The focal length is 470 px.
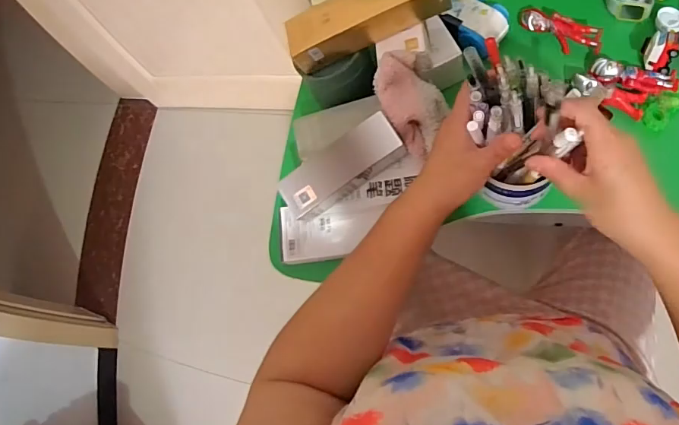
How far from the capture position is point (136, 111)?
64.81 inches

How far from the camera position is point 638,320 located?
545mm

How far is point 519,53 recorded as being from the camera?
1.695 ft

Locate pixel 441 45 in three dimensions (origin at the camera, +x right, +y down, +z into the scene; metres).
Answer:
(0.109, -0.186, 0.490)

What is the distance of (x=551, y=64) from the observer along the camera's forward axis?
0.510 meters

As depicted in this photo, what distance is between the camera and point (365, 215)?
509 millimetres

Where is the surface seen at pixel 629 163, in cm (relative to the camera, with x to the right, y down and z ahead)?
(21.1, -3.3, 29.3)

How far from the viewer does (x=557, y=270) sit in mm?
646

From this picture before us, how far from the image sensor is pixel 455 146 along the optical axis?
1.319ft

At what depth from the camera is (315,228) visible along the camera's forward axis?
0.531 m

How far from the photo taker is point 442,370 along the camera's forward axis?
1.182 feet

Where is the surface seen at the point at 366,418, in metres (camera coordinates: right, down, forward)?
(0.010, 0.149, 0.320)
